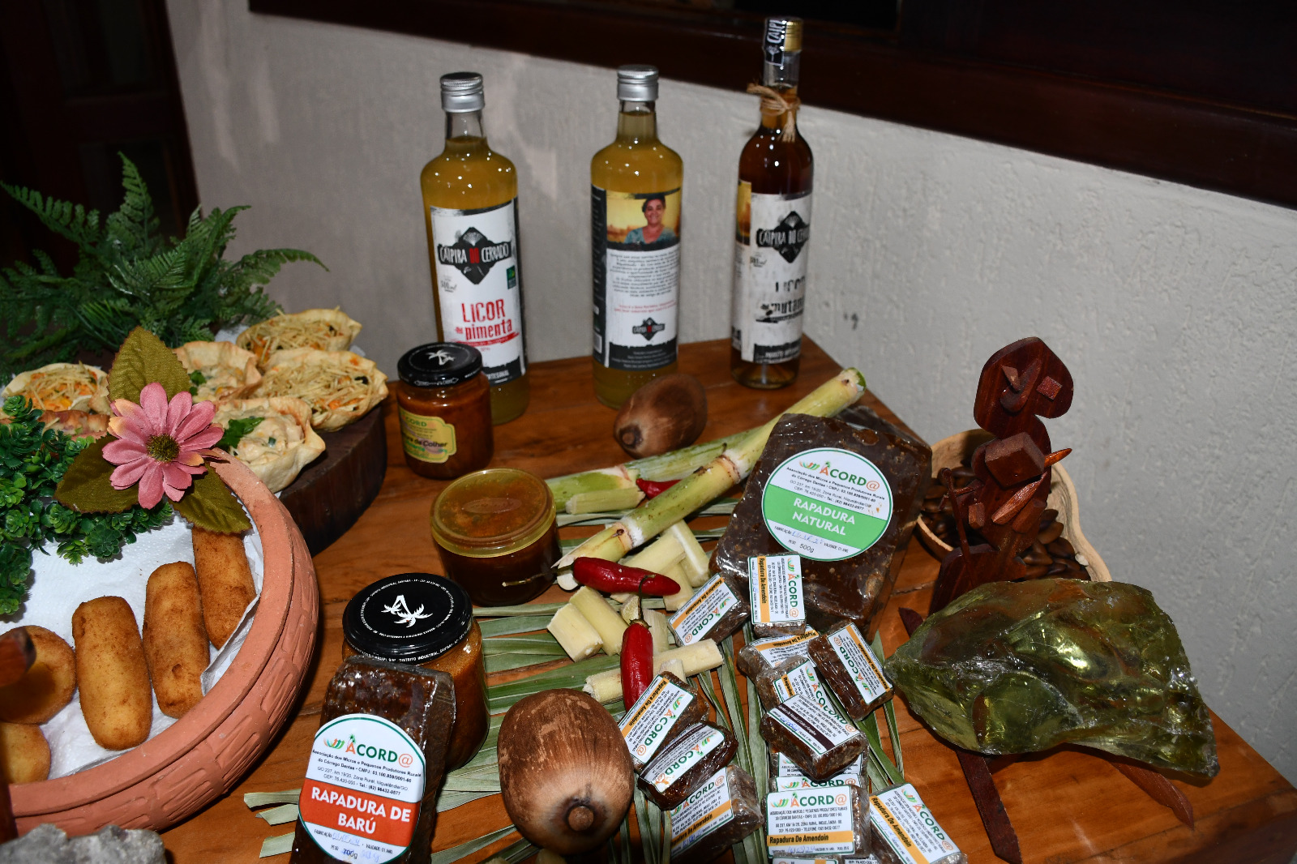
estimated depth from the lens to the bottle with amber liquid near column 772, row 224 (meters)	0.89
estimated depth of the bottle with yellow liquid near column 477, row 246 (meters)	0.83
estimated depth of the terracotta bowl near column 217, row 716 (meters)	0.55
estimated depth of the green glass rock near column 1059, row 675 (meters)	0.59
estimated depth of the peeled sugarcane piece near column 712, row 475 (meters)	0.80
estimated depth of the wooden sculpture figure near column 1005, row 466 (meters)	0.63
